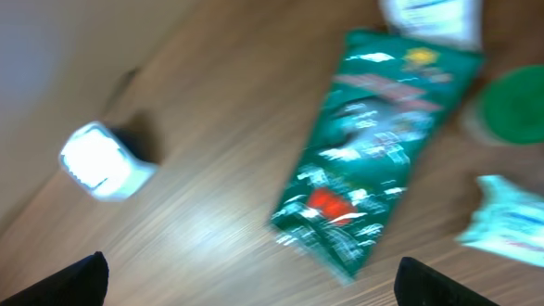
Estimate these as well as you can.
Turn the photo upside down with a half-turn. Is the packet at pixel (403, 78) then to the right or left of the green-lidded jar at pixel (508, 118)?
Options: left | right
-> right
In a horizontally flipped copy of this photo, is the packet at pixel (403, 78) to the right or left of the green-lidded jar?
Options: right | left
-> right
